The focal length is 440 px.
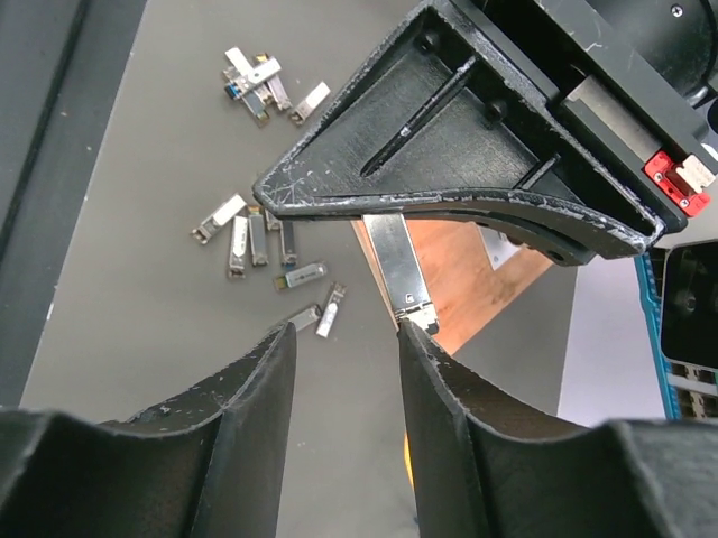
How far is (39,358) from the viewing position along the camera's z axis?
0.321 metres

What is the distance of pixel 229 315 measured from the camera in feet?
1.313

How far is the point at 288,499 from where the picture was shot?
1.422 feet

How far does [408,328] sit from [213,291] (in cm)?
29.5

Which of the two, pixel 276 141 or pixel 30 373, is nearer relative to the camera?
pixel 30 373

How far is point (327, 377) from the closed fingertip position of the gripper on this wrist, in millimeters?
323

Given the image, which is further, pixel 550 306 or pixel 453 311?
pixel 550 306

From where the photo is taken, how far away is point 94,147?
34.2 centimetres

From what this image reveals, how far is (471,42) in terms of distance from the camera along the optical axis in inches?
4.96

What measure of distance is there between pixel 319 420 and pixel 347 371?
5.8 cm

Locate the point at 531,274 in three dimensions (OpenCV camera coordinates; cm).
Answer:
(25.4, 0.2, 64.6)

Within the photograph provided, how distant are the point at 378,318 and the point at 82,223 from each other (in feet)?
0.978

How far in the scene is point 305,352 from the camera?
0.444 metres

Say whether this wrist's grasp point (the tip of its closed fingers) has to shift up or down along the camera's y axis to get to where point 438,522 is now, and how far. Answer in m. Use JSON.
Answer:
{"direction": "down", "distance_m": 0.028}

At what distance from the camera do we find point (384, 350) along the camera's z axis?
1.639 feet

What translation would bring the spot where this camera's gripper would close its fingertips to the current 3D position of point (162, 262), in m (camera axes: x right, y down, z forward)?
(-0.161, -0.028, 0.219)

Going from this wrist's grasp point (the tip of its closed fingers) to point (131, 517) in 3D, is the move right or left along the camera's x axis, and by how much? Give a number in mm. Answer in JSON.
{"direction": "left", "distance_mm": 19}

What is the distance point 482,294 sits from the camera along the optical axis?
1.909 feet

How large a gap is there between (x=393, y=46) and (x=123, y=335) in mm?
318

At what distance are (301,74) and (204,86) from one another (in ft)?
0.332

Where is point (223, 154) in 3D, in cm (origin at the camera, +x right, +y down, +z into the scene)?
(-12.2, -10.7, 39.7)

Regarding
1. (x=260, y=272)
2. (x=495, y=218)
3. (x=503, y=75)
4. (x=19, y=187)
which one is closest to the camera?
(x=503, y=75)

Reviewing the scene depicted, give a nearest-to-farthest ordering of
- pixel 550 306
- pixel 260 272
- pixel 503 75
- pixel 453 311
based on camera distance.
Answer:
pixel 503 75, pixel 260 272, pixel 453 311, pixel 550 306

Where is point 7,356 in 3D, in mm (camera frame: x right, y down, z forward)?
(-252, 60, 311)

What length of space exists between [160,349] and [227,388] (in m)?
0.313

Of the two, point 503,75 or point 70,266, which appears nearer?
point 503,75

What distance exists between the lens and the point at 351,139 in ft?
0.467
